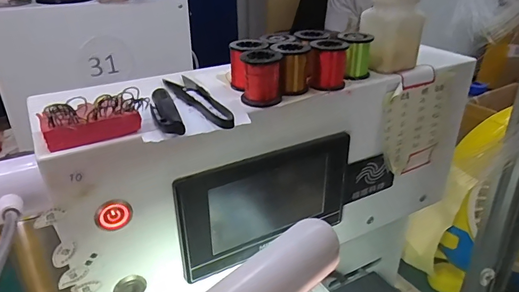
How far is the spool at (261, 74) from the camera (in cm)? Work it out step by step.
Opposite edges: (261, 49), (261, 107)
True size ≈ 3.8 cm
Size in pixels = 107 - 49 = 58 px
Focal length ≈ 400 px
Depth = focal length × true size / size in pixels = 400 × 3.8 / 58 = 26.2 cm
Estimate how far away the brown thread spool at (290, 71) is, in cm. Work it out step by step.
Opposite edges: (290, 41), (290, 95)
True size ≈ 3.8 cm
Size in pixels = 95 - 41 = 54 px
Depth = focal length × true size / size in pixels = 400 × 3.8 / 54 = 28.1 cm
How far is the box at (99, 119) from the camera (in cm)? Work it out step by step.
Opposite edges: (40, 128), (149, 101)
True size ≈ 6.1 cm
Size in pixels = √((149 - 40)² + (128 - 101)²) = 112 px
Depth = focal length × true size / size in pixels = 400 × 6.1 / 112 = 21.8 cm
